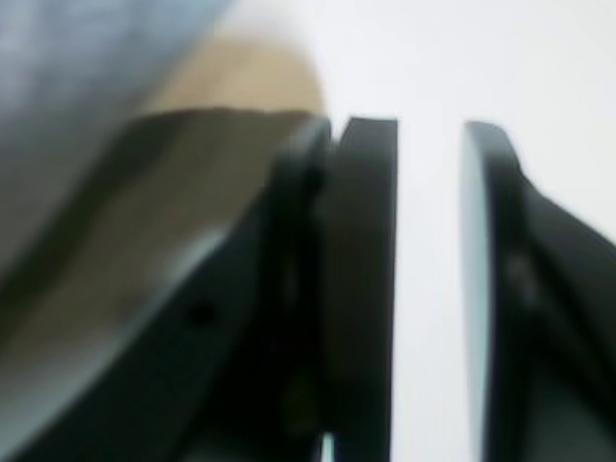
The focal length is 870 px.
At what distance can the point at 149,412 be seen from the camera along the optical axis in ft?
0.239

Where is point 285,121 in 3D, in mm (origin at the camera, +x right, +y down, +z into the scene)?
(-3, -16, 129)

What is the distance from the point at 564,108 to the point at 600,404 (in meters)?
0.086

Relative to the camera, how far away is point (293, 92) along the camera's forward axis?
0.426 ft

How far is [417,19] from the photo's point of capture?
134mm

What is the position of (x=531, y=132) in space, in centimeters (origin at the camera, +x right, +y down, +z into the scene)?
(3.9, -1.7, 14.7)

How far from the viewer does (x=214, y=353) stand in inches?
3.14

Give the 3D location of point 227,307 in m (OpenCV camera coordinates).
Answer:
(-0.008, 0.008, 0.086)

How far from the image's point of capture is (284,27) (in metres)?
0.127

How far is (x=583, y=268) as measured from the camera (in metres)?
0.085

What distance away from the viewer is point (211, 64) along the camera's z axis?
0.125m

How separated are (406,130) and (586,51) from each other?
0.037 m

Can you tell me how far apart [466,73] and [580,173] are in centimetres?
3.1

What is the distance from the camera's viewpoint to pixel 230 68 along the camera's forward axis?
0.125m

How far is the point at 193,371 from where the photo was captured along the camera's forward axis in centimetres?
7.8
